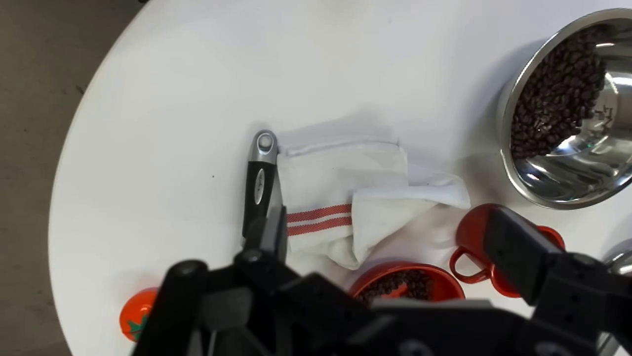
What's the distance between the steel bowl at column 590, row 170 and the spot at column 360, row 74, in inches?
Close to 10.7 in.
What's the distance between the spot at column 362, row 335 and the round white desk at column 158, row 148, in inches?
Close to 14.0 in.
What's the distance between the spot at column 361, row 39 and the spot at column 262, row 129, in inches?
Close to 5.5 in.
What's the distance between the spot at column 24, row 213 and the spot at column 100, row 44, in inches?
Close to 24.9 in.
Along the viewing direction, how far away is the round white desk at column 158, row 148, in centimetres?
It's about 38.1 cm away.
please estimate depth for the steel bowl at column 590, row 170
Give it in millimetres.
Maybe 394 mm.
